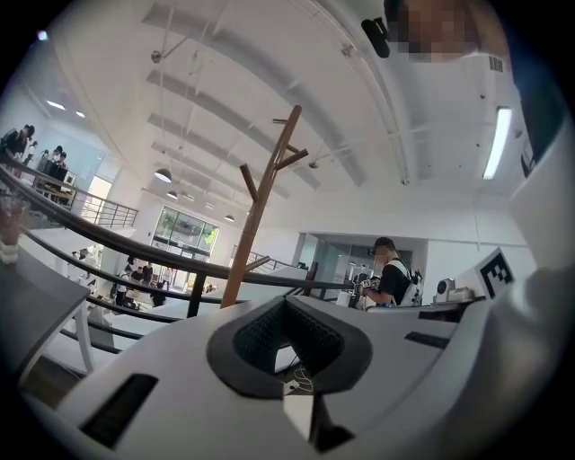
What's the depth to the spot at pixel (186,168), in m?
4.24 m, roughly.

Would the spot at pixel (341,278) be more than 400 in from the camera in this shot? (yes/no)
No

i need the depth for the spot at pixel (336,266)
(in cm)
I'd say 513 cm.

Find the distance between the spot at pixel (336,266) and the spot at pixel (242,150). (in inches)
About 208 in, straight-line.

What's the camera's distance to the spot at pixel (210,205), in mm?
The camera is 5838 mm from the spot at pixel (210,205).

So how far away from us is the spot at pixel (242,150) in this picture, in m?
Approximately 3.51 m.

